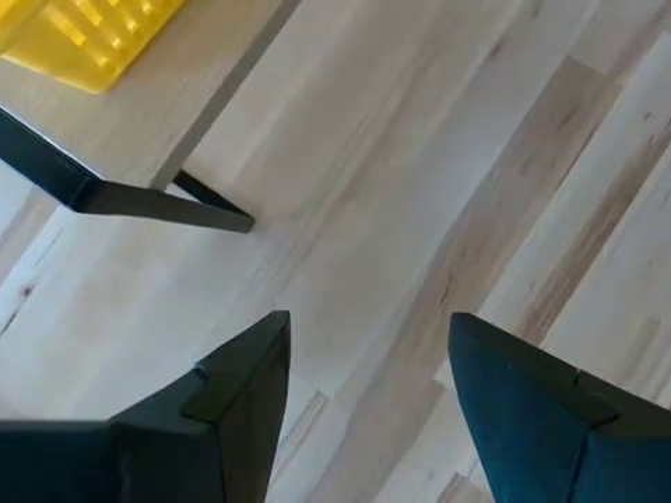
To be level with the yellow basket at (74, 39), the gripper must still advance 35 mm.
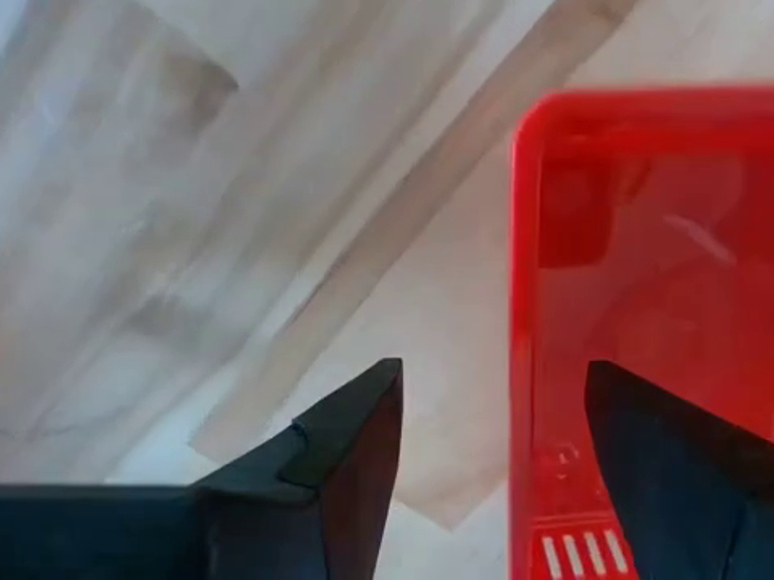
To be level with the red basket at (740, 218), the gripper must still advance 50 mm.
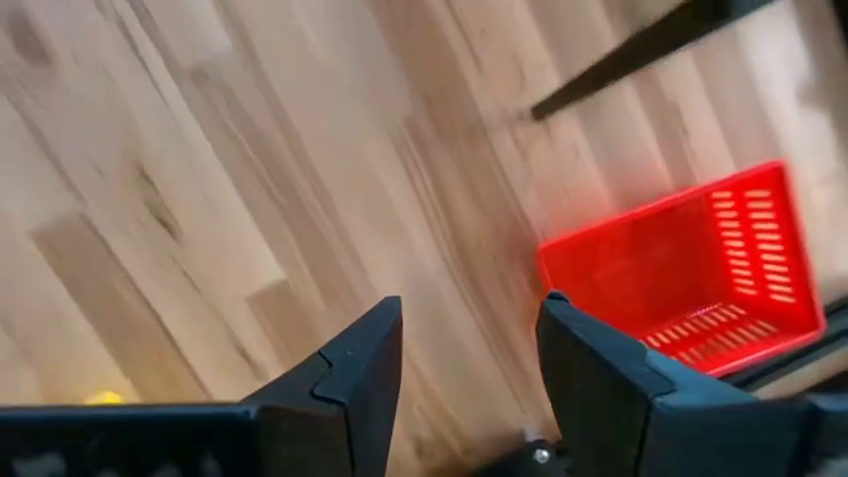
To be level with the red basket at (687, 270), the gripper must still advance 187 mm.
